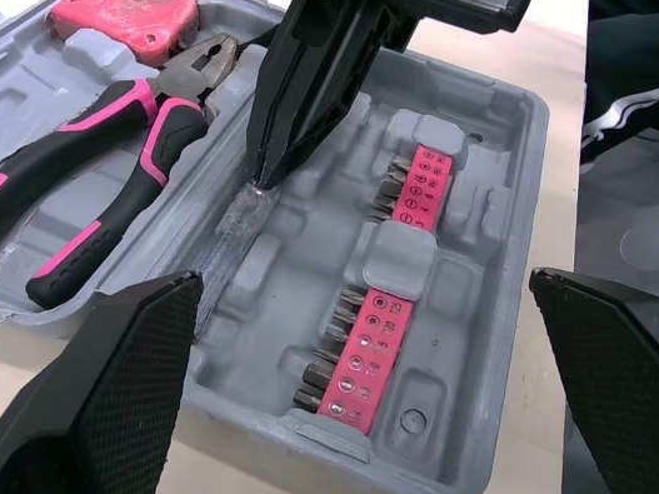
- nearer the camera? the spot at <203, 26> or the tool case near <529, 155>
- the tool case near <529, 155>
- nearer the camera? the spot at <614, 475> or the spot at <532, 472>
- the spot at <614, 475>
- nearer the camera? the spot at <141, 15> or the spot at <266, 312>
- the spot at <266, 312>
